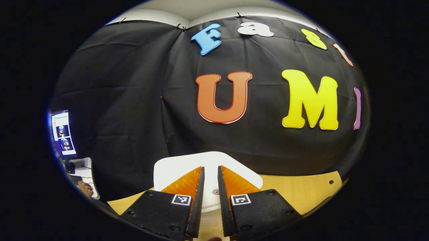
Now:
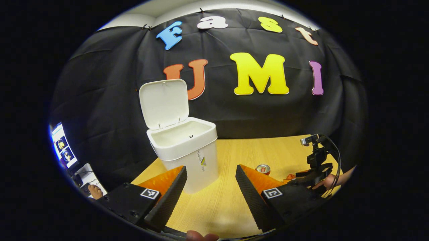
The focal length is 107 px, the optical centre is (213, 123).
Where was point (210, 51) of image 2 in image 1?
[256, 62]
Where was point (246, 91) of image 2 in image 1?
[296, 123]
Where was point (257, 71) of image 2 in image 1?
[312, 97]
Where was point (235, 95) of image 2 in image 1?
[282, 128]
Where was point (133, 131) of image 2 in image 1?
[149, 142]
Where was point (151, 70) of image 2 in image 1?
[182, 76]
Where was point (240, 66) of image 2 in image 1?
[293, 88]
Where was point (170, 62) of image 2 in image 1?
[205, 70]
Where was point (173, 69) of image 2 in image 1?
[208, 80]
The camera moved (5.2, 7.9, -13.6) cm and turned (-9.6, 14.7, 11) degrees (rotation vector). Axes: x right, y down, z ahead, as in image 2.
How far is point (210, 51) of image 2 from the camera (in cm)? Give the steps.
Match in image 1: (256, 62)
Lens distortion: too large to triangulate
Estimated depth ≈ 51.6 cm
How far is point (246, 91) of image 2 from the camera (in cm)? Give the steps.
Match in image 1: (296, 123)
Lens distortion: too large to triangulate
Estimated depth ≈ 56.5 cm
